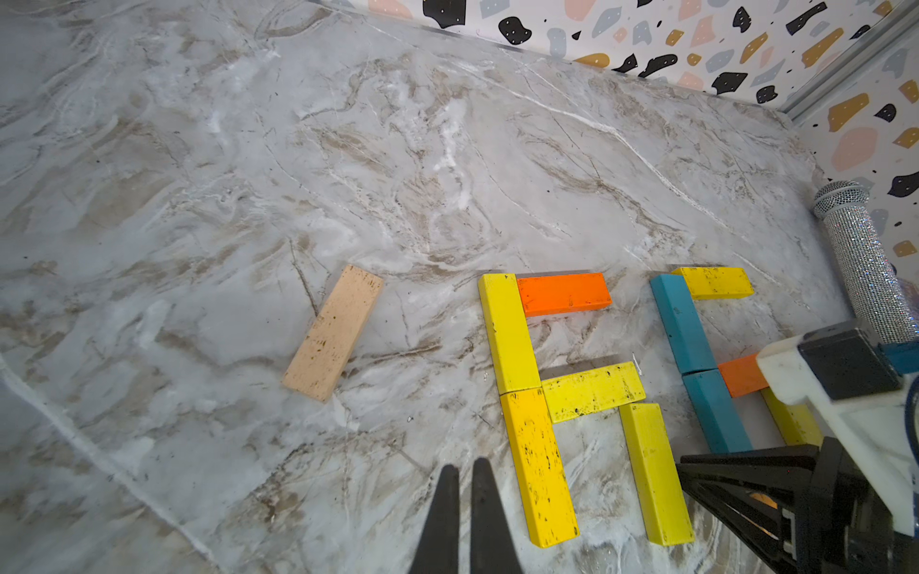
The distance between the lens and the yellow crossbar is 0.25 meters.
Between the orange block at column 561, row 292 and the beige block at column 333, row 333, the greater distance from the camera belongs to the orange block.
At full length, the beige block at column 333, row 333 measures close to 0.09 meters.
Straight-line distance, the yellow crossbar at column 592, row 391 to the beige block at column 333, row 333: 0.20 meters.
